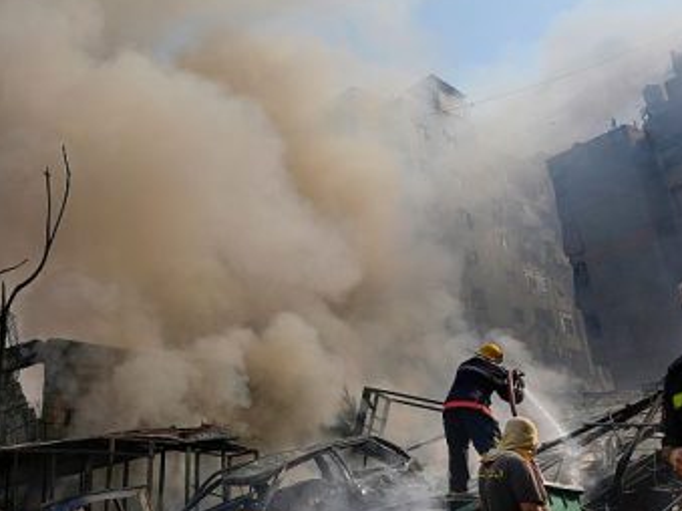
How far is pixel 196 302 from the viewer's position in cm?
1476

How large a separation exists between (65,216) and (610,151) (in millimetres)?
25019

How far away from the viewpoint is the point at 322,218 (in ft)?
56.4

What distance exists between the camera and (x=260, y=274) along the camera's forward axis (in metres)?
15.6

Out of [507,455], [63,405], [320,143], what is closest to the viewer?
[507,455]

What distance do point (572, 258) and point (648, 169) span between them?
4.37 metres

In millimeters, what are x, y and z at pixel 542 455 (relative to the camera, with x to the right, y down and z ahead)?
(2079, 2161, 8459)

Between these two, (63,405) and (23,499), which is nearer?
(23,499)

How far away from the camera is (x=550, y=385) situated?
2447 cm

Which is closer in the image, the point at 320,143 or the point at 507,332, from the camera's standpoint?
the point at 320,143

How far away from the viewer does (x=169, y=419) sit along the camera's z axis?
13.0m

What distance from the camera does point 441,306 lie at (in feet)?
68.6

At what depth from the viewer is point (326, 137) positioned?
58.2ft

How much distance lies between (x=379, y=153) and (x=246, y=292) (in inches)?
217

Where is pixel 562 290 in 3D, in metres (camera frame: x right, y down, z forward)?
(10.43, 1.87, 39.64)

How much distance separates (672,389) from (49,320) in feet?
43.1

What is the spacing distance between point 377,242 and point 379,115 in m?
3.98

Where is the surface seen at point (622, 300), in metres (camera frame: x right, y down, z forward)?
(10.63, 1.90, 32.06)

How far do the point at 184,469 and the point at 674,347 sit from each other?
2367 cm

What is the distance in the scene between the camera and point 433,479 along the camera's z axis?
8345 mm

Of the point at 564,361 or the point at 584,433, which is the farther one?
the point at 564,361

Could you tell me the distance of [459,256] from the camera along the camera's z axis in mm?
28643

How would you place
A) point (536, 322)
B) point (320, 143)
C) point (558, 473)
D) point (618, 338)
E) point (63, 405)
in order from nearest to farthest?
point (558, 473) < point (63, 405) < point (320, 143) < point (618, 338) < point (536, 322)
